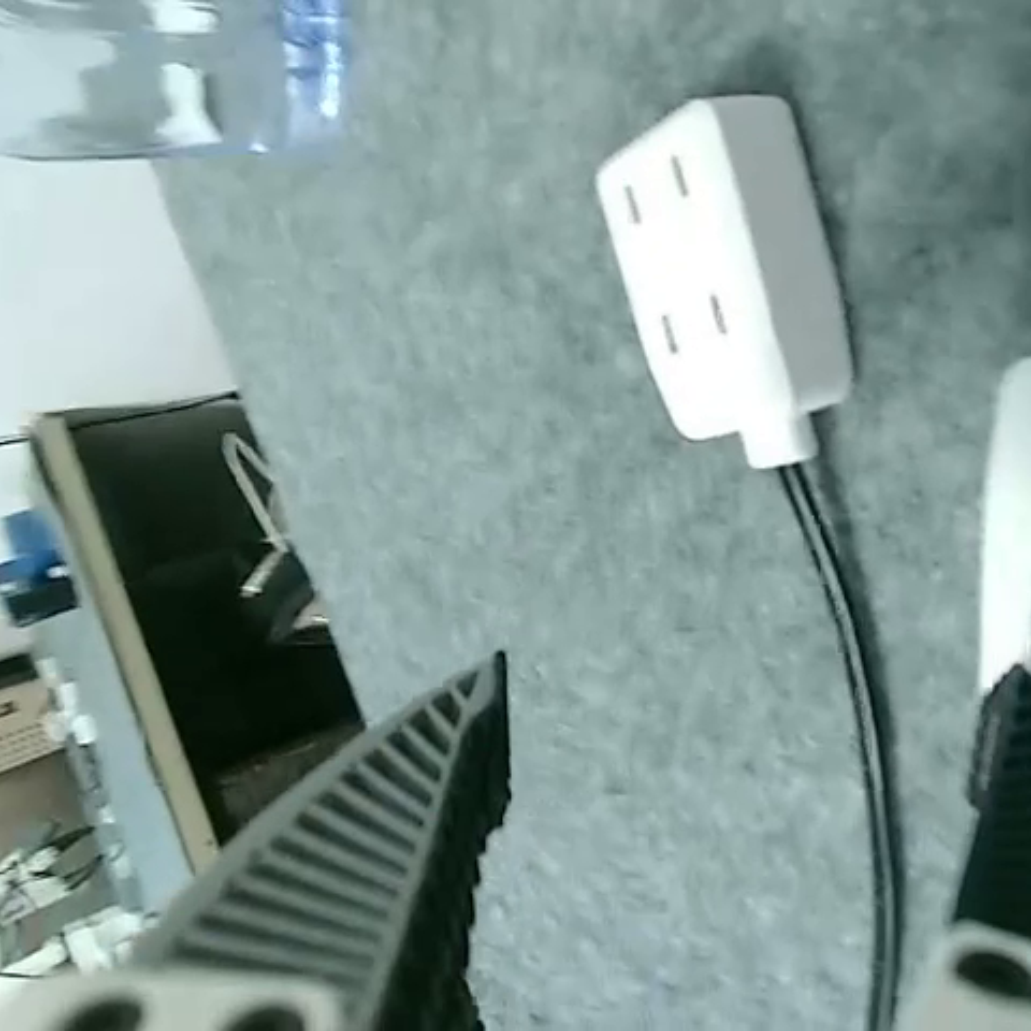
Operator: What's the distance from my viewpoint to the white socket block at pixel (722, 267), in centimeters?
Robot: 15.0 centimeters
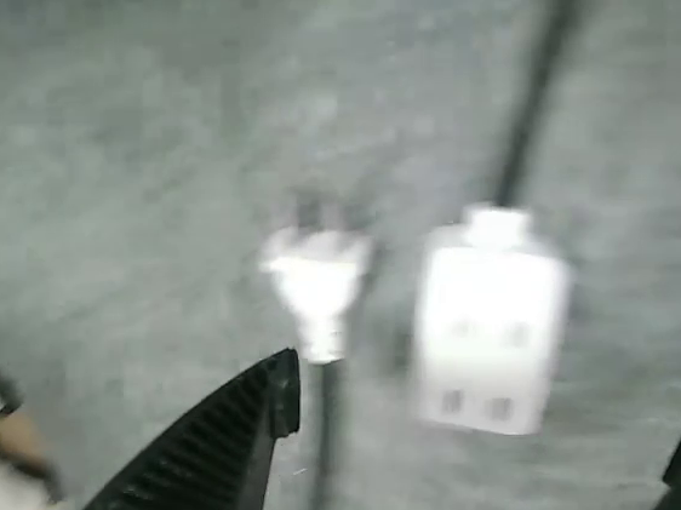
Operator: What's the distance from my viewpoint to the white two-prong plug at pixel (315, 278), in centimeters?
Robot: 14.5 centimeters
